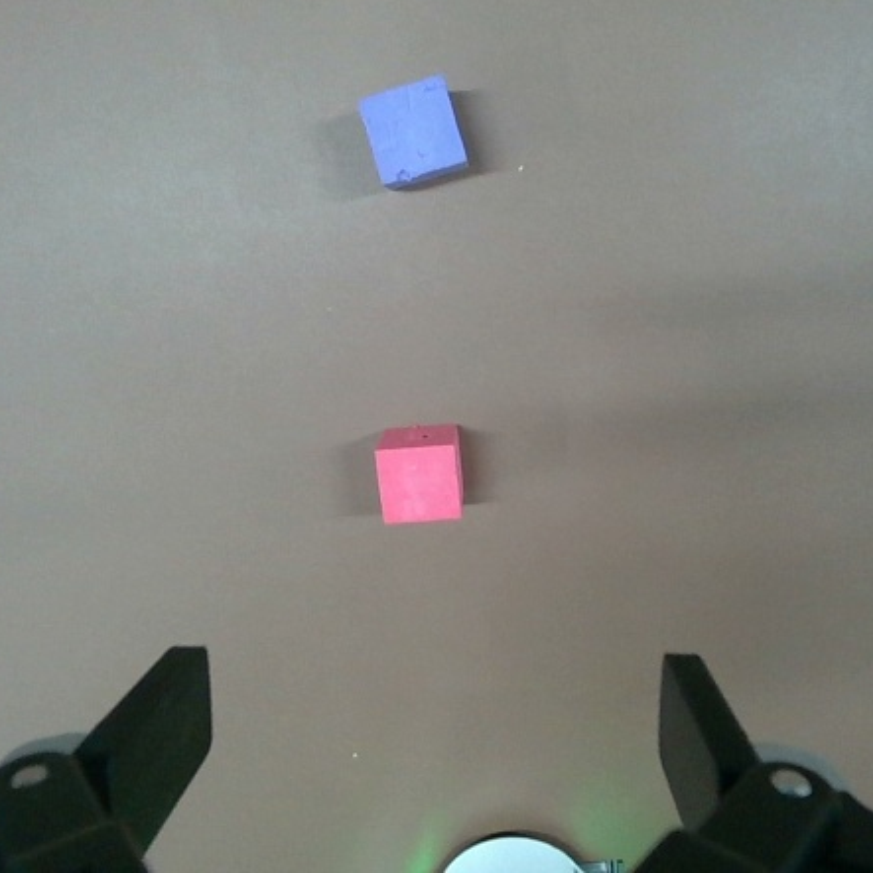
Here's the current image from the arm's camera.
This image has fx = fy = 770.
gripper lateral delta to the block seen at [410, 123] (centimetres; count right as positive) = -4.1
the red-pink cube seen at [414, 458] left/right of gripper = left
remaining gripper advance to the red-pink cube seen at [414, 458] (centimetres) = 40.9
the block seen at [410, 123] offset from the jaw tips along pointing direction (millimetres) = 378
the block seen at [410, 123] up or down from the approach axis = up
